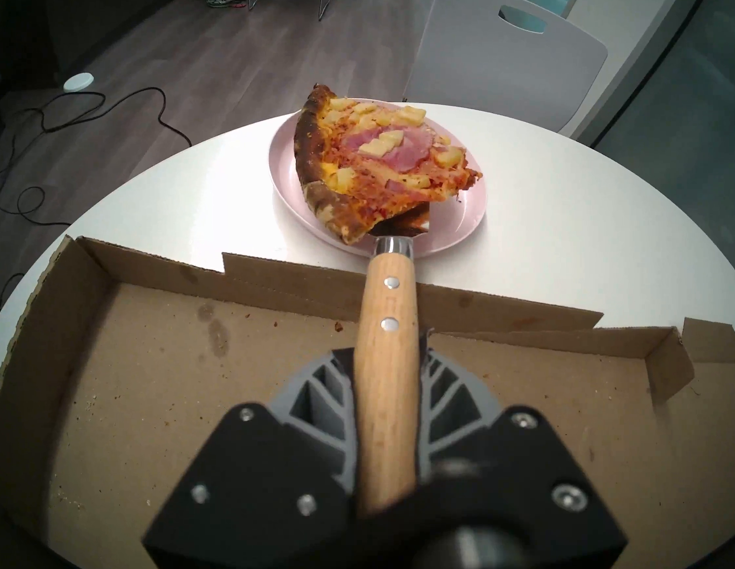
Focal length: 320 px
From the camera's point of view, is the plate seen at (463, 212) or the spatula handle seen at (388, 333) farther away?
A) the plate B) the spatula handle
A
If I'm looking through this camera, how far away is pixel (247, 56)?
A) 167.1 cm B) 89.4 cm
A
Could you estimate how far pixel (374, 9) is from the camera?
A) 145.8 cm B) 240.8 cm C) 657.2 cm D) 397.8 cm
B
